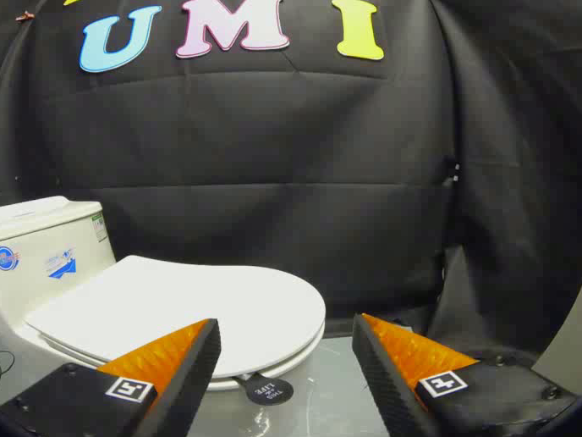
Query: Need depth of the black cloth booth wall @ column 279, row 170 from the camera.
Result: 77.0 cm.
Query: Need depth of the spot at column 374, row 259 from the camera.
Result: 85.4 cm.
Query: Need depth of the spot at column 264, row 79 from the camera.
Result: 71.7 cm.
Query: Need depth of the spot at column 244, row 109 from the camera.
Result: 72.8 cm.
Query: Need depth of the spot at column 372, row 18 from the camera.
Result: 68.9 cm.
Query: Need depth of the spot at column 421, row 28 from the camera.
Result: 70.2 cm.
